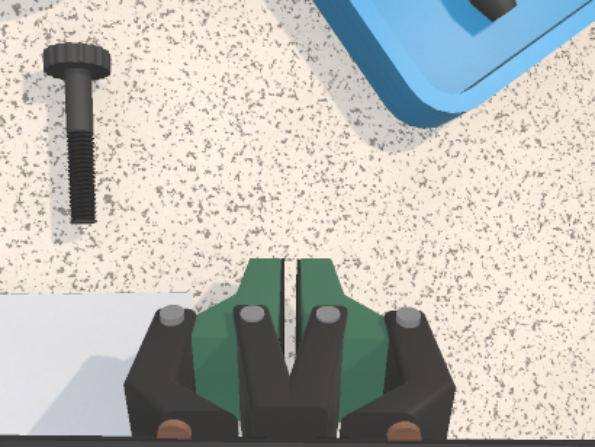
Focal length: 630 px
**Question:** Which is farther from the spot the photo was taken from, the bolt at pixel 79,116 or the spot at 478,9?
**Answer:** The farther one is the spot at 478,9.

**Question:** Which is farther from the spot the photo was taken from, the spot at 501,360 or the tile at pixel 37,365?
**Answer:** The farther one is the spot at 501,360.

**Question:** Camera distance of the spot at 309,198? A rough figure will do.
**Answer:** Somewhere near 0.16 m.

**Question:** Report the point-to-point distance between the bolt at pixel 79,116 and the spot at 309,198. A rough figure will do.
**Answer:** I get 0.06 m.

**Question:** Depth reading at the spot at 491,90? A rough figure will do.
**Answer:** Looks like 0.15 m.

**Question:** How far is the tile at pixel 37,365 from the spot at 587,379? A rough figure will do.
**Answer:** About 0.14 m, straight-line.

**Question:** distance camera the spot at 211,280
A rough figure will do.
**Answer:** 0.15 m.

**Question:** How far is the spot at 521,321 from where the picture was taken? A rough figure will do.
**Answer:** Somewhere near 0.17 m.

